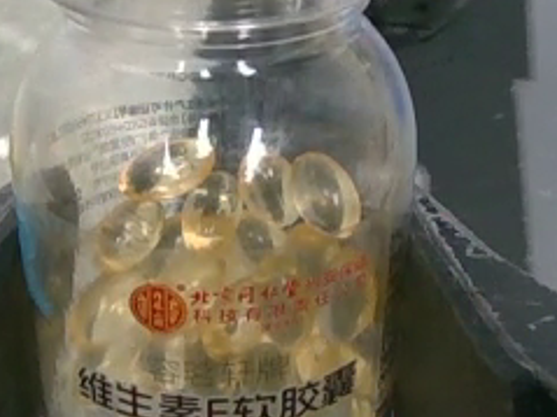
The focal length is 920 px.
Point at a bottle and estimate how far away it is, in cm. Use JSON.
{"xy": [213, 140], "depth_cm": 9.5}
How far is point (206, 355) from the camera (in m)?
0.100
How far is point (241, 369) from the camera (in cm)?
10.1
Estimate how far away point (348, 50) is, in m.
0.100
